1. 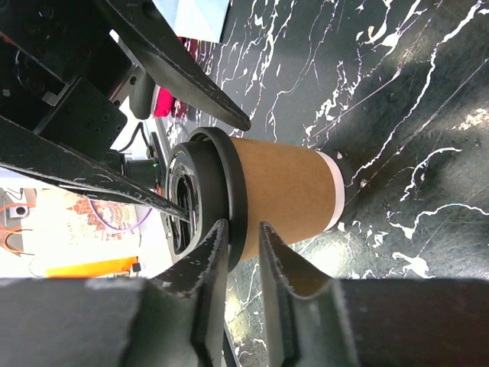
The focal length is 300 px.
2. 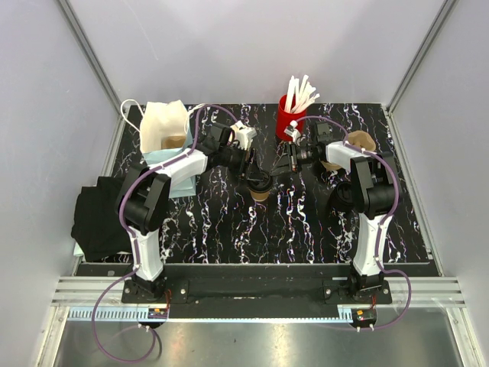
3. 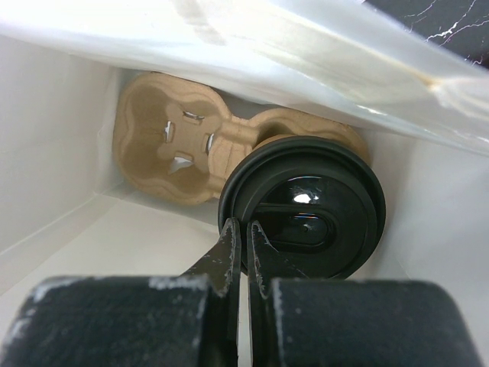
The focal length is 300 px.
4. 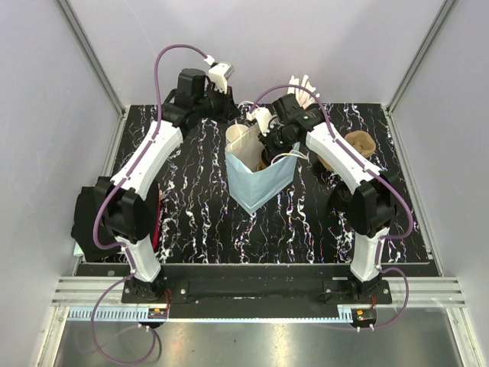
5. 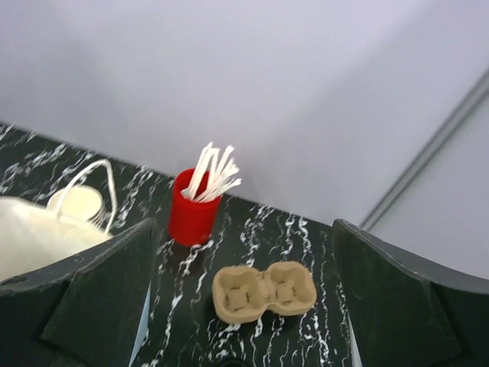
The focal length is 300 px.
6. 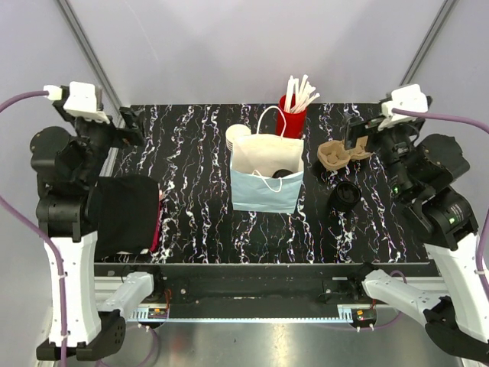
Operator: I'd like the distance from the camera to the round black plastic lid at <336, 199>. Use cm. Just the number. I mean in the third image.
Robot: 14.8
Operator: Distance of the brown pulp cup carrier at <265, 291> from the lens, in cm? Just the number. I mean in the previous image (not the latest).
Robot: 60.0
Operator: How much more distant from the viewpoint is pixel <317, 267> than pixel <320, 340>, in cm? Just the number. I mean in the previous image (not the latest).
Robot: 13.5
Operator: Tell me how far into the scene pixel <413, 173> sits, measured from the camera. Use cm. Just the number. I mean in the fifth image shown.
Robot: 69.2
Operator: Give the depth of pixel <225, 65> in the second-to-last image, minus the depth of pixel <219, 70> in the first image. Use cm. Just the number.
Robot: 26.6
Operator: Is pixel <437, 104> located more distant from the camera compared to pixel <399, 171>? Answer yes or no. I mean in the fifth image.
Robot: No.
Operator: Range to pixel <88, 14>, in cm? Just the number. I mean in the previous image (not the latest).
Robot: 60.1
